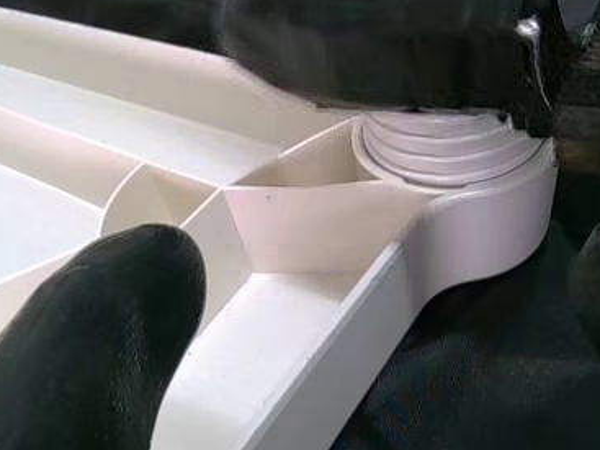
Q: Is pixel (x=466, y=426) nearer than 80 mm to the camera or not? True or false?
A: False
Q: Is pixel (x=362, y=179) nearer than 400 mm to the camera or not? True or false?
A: True
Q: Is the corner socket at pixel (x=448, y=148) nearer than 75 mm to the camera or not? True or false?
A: False
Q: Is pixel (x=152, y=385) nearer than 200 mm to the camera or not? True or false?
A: True
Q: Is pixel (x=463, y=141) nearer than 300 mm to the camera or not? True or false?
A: True
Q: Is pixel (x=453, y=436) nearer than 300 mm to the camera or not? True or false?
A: True
